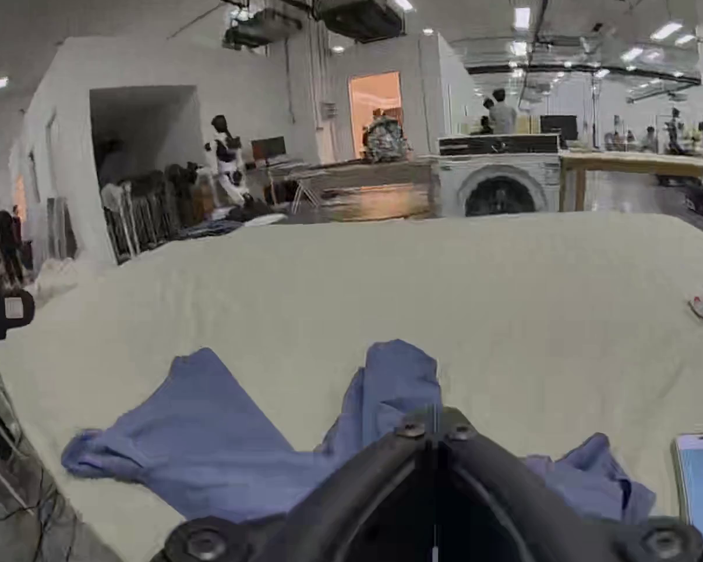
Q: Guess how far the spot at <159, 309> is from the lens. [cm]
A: 71
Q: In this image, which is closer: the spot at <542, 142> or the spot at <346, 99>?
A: spot at <542, 142>
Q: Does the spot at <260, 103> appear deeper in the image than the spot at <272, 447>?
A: Yes.
